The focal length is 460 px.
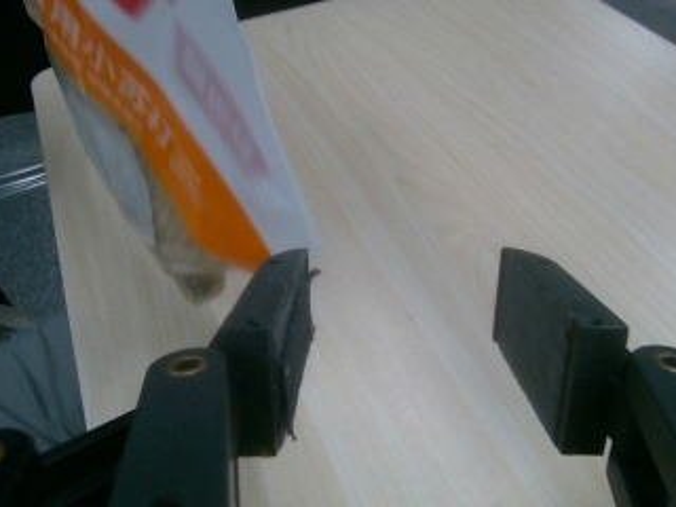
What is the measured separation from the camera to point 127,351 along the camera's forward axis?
0.915ft

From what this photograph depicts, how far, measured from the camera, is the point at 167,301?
0.978 ft

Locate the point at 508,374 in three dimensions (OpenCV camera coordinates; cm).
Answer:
(9.8, 7.0, 25.9)

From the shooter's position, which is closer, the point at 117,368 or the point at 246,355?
the point at 246,355

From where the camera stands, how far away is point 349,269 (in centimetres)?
30.6

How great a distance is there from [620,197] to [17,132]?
5.144 feet

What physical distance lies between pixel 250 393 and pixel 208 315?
22.6 centimetres

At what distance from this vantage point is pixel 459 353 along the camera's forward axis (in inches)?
10.54

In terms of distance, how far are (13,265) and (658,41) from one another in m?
1.28

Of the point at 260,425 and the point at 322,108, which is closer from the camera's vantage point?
the point at 260,425

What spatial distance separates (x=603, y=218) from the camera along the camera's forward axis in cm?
32.5

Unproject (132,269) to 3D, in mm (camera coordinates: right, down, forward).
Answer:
(-137, 11, 314)

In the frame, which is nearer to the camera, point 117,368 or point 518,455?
point 518,455

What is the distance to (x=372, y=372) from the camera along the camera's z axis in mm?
263

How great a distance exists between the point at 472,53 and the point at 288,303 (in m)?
0.45

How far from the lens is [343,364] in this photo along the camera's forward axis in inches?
10.52

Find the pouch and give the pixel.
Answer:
[180, 136]

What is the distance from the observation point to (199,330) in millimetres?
284
